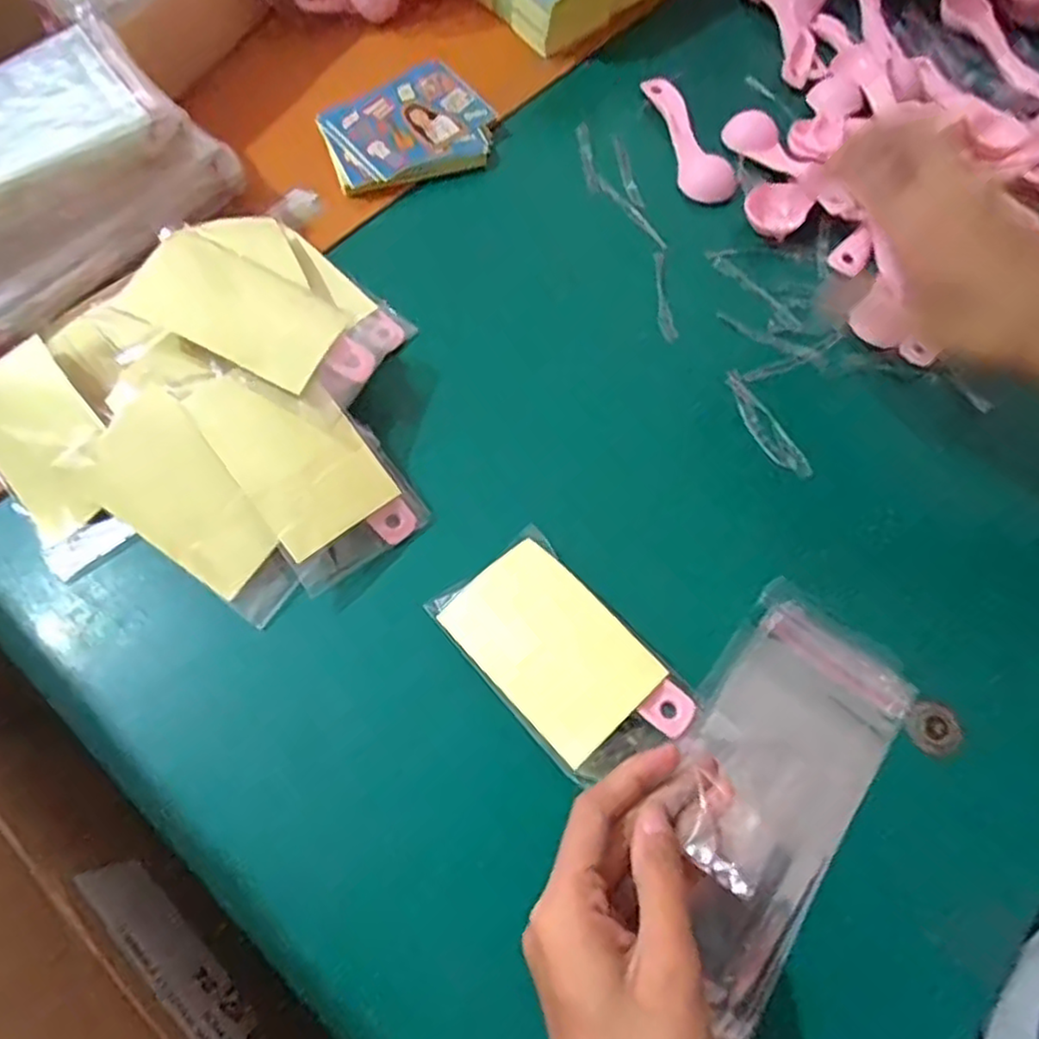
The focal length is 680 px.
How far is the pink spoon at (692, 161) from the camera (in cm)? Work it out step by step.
Opposite edges: (640, 83), (724, 203)
True size parallel to the image plane ≈ 9.8 cm
Size in the image = sqrt((724 - 640)^2 + (203 - 83)^2) = 146 px
Distance = focal length * true size / size in the image = 680 * 9.8 / 146 = 45.6 cm
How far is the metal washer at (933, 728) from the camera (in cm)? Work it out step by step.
Opposite edges: (904, 728), (962, 728)
True size parallel to the image plane ≈ 2.6 cm
Size in the image = 962 - 904 = 58 px
Distance = focal length * true size / size in the image = 680 * 2.6 / 58 = 30.5 cm
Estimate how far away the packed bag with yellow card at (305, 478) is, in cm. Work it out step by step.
Opposite edges: (232, 369), (348, 533)
True size parallel to the image plane ≈ 9.8 cm
Size in the image = sqrt((348 - 232)^2 + (533 - 369)^2) = 201 px
Distance = focal length * true size / size in the image = 680 * 9.8 / 201 = 33.2 cm
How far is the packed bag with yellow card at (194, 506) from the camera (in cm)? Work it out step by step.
Opposite edges: (115, 416), (263, 625)
True size parallel to the image plane ≈ 12.1 cm
Size in the image = sqrt((263 - 115)^2 + (625 - 416)^2) = 256 px
Distance = focal length * true size / size in the image = 680 * 12.1 / 256 = 32.1 cm
